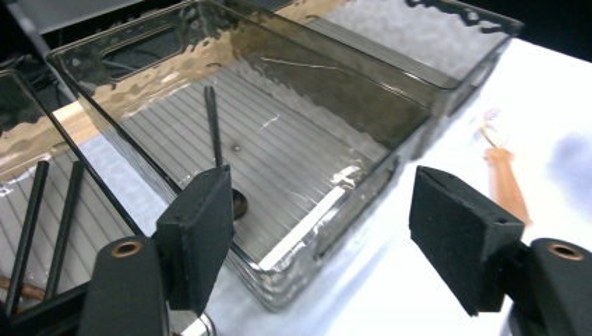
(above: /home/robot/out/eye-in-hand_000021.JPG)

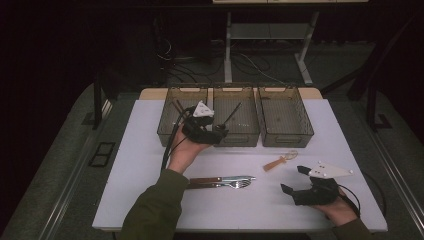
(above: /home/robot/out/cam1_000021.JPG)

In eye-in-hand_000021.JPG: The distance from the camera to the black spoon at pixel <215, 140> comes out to 281 millimeters.
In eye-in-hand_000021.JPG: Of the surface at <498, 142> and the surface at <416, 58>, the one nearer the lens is the surface at <498, 142>.
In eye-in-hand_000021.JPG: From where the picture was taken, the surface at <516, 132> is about 295 millimeters away.
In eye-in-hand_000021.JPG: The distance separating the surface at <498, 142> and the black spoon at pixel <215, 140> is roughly 268 millimeters.
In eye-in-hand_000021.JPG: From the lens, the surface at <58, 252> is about 205 millimeters away.
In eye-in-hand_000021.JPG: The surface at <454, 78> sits 344 millimeters from the camera.
